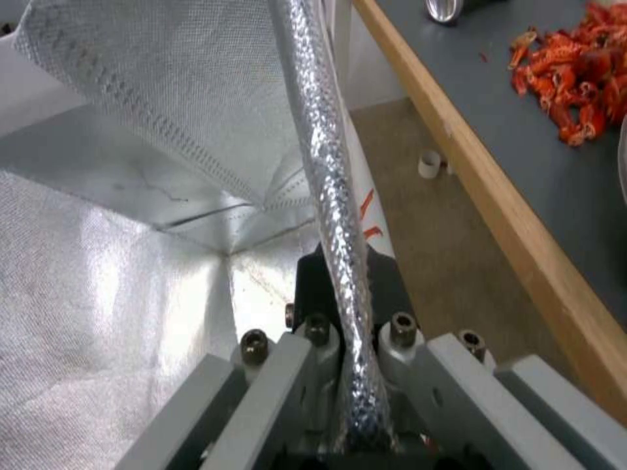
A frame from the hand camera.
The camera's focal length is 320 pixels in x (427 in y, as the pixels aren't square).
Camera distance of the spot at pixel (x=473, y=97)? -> 11.6in
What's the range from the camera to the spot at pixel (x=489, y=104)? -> 11.3in
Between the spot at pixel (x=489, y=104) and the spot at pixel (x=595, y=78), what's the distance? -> 3.6in
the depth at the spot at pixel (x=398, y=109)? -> 60.4in
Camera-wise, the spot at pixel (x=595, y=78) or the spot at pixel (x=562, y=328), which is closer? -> the spot at pixel (x=562, y=328)
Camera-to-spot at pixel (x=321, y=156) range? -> 3.7in
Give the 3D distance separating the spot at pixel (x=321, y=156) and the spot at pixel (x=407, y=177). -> 50.1in
